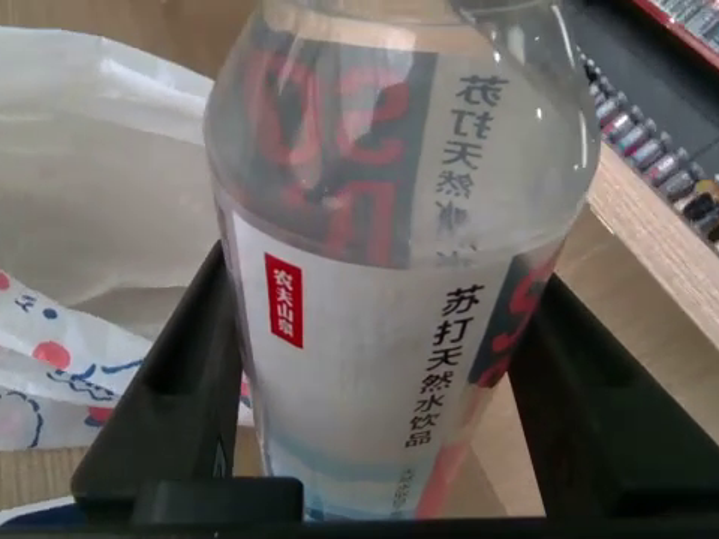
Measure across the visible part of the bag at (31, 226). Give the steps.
True span ≈ 22.3 cm
Endpoints: (31, 29), (31, 446)
Span in pixels = 446 - 29 = 417 px
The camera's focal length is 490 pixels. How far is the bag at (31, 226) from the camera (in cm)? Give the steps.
Distance = focal length · true span / span in pixels = 490 · 22.3 / 417 = 26.2 cm
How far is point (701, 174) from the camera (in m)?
1.167
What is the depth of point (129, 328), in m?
0.302
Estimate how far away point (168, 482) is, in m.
0.063
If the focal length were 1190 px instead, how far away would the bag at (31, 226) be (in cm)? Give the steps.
Distance = focal length · true span / span in pixels = 1190 · 22.3 / 417 = 63.6 cm
